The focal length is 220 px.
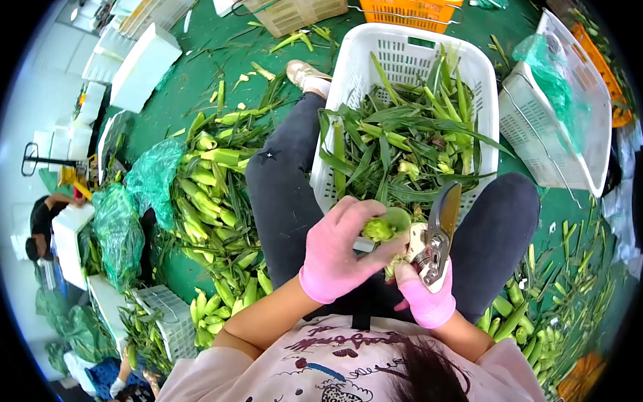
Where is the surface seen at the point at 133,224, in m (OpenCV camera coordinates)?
(-1.010, 0.129, 0.816)

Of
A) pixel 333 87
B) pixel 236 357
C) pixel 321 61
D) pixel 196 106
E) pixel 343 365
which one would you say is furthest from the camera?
pixel 196 106

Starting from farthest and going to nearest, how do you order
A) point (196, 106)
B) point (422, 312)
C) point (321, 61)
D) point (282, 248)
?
point (196, 106) → point (321, 61) → point (282, 248) → point (422, 312)

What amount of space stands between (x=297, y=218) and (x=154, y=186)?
0.89 m

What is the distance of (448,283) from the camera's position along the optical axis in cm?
19.8

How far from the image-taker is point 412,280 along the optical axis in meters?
0.20

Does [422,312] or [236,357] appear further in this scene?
[236,357]

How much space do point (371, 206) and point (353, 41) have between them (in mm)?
506

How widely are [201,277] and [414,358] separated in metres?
1.06

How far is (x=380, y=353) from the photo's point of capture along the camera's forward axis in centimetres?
18.5

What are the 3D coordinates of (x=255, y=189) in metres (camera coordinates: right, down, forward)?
(-0.135, -0.023, 0.427)

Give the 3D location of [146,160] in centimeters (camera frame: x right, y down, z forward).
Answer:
(-84.0, -19.3, 76.4)

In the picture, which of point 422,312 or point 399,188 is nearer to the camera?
point 422,312

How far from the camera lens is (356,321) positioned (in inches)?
12.14

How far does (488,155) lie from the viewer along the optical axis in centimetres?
39.2

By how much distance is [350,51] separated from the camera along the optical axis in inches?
18.56

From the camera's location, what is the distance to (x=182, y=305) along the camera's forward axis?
909 mm

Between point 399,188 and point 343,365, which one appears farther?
point 399,188

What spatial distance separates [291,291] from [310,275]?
0.06 m

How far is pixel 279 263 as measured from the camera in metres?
0.42

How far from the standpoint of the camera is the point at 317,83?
2.264ft

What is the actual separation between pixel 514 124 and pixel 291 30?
3.326 feet

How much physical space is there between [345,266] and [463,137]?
0.47m
